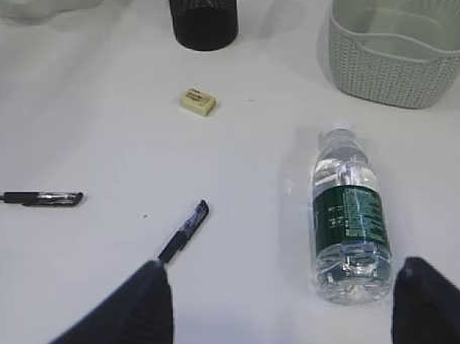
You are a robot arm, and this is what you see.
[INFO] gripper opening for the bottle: 5.6 centimetres
